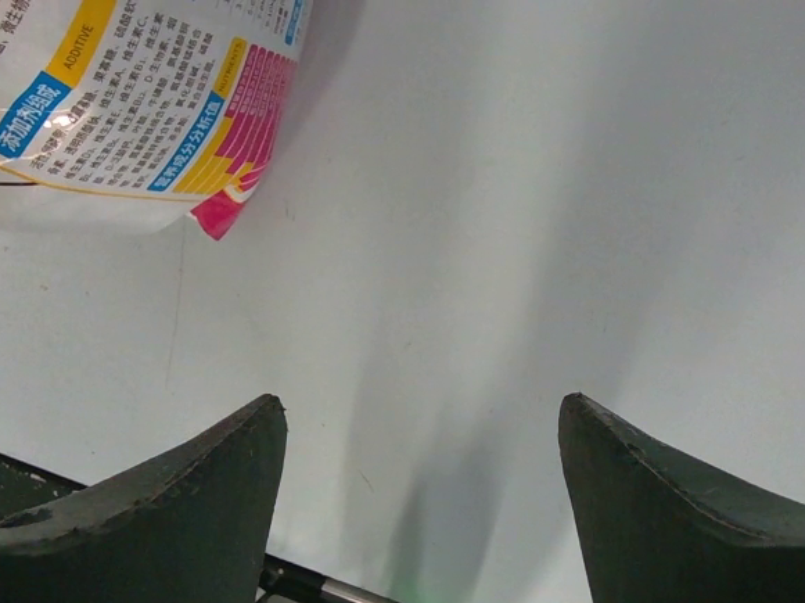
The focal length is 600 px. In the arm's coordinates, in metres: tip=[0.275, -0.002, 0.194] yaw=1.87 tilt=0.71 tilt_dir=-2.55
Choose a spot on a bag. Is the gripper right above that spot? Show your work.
Bag: at (47, 114)
Spot straight below the gripper: (508, 296)
Offset right in the image ≈ -0.126 m
Offset up in the image ≈ 0.079 m
Image right, in the arm's axes = (cos(yaw), sin(yaw)) = (cos(1.87), sin(1.87)) = (-0.295, 0.956)
Image up, in the arm's axes = (-sin(yaw), cos(yaw)) = (-0.956, -0.295)
Move = offset right * image right + offset up * image up = -0.126 * (-0.295, 0.956) + 0.079 * (-0.956, -0.295) = (-0.038, -0.144) m
Target = tip + move = (0.275, -0.002) + (-0.038, -0.144) = (0.237, -0.146) m
Distance to move = sqrt((-0.038)^2 + (-0.144)^2) = 0.149 m
Lined up (within 0.02 m)? 0.149 >= 0.02, so no
